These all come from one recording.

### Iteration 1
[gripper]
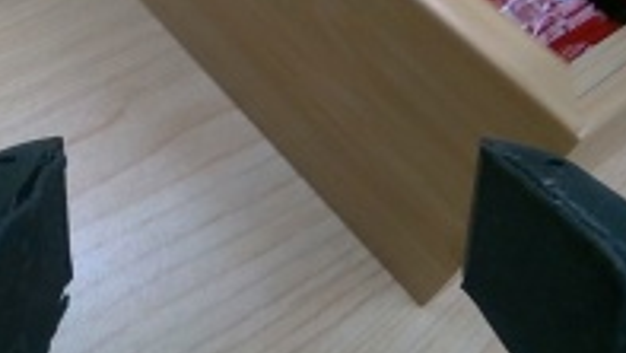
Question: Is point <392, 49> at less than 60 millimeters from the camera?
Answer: No.

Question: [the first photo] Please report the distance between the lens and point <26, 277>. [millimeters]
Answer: 77

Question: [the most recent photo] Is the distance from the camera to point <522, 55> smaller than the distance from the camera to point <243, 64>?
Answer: Yes.


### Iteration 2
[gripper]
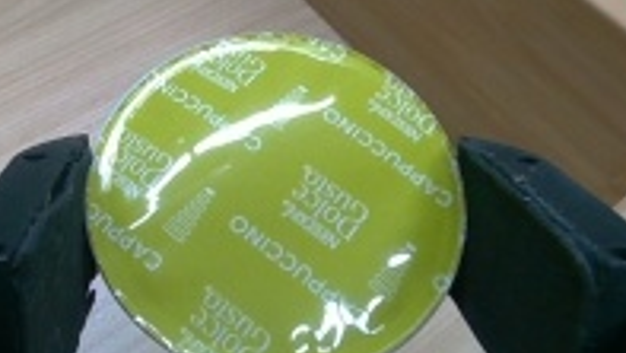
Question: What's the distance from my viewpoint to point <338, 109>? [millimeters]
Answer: 91

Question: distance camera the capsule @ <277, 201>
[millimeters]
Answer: 84

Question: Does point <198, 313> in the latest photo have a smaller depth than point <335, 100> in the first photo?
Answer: Yes.


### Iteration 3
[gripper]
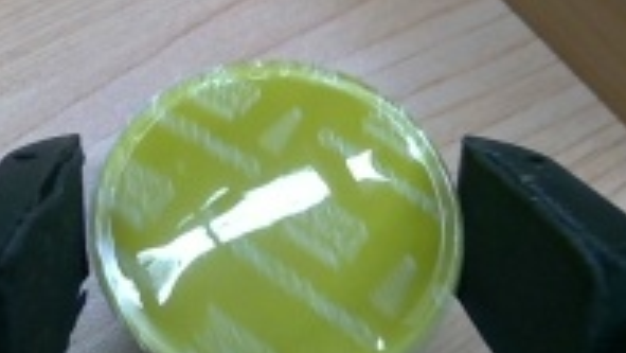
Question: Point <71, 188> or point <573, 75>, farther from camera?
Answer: point <573, 75>

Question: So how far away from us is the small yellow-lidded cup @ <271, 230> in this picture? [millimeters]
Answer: 84

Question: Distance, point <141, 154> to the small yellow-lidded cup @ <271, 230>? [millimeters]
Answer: 19

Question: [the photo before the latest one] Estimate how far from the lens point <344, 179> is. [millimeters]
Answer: 87


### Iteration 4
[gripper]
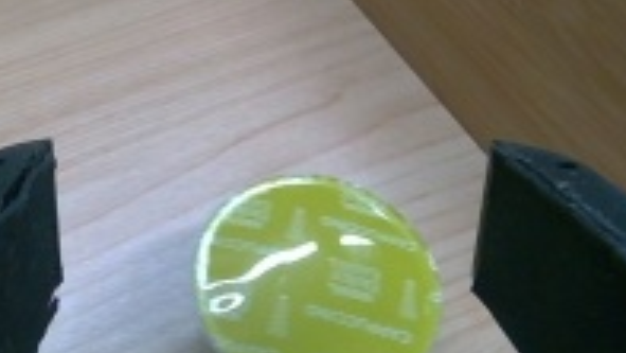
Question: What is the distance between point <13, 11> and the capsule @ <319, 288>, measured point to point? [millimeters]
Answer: 149

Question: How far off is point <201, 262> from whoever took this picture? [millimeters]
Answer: 146

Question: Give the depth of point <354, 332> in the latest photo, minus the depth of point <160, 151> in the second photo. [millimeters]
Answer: 58

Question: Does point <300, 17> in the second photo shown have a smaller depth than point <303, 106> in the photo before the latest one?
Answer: No.

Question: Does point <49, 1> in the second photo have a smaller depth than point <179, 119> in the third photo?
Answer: No.

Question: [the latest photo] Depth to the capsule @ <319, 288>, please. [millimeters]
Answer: 147

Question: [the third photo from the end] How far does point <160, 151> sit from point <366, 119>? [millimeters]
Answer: 27

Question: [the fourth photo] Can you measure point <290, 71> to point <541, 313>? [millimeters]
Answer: 156

